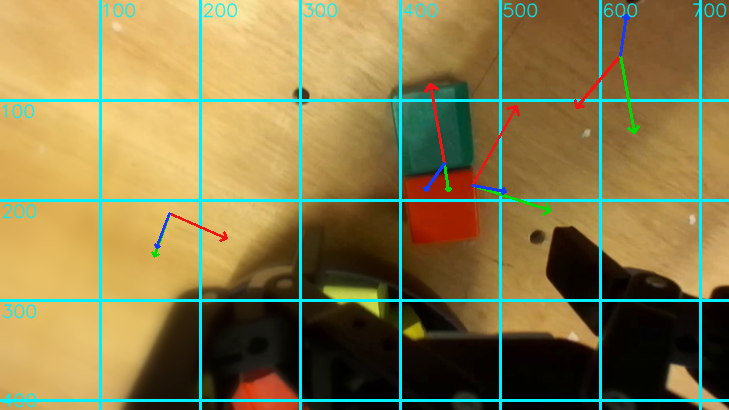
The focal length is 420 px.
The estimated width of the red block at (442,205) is 4cm.
